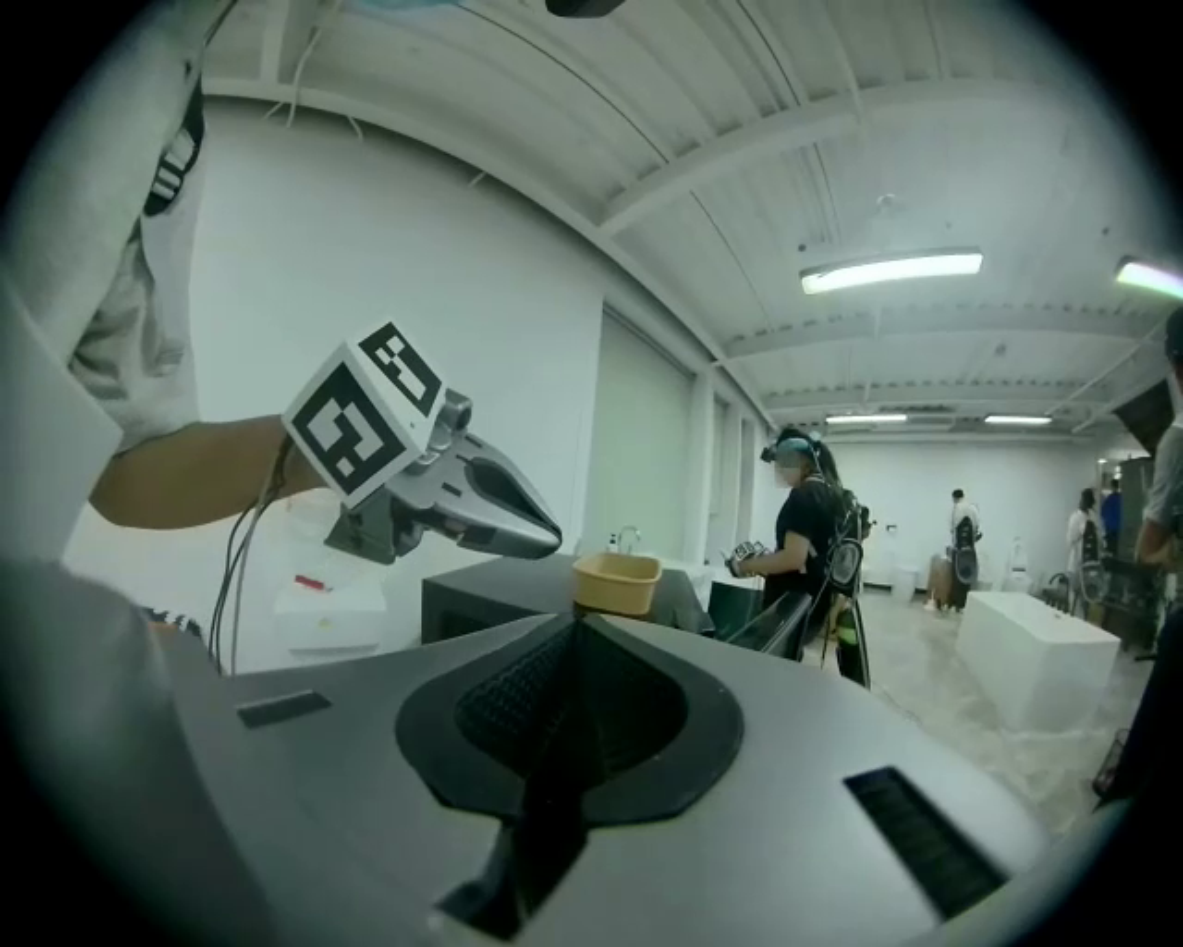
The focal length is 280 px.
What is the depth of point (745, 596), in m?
1.596
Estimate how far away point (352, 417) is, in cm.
11.9
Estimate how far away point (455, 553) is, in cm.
103.9
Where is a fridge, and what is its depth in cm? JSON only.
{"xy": [488, 596], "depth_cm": 30.7}
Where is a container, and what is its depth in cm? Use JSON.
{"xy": [616, 583], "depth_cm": 31.4}
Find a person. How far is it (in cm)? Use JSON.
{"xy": [812, 526], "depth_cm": 91.6}
